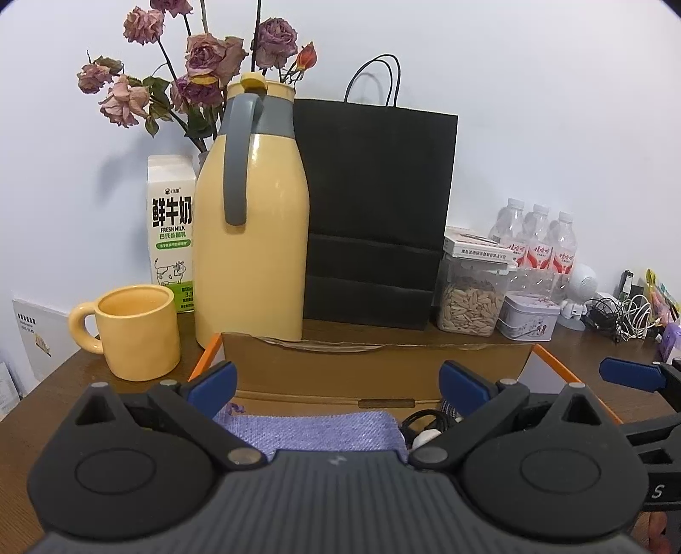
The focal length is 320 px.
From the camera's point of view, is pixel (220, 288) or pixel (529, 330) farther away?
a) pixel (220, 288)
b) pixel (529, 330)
b)
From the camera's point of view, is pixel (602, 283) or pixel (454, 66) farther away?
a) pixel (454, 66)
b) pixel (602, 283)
b)
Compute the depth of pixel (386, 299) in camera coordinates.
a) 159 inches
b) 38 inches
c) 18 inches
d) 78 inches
c)
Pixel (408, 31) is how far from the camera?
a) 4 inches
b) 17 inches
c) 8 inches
b)
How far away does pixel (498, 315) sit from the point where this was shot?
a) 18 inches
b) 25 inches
a)
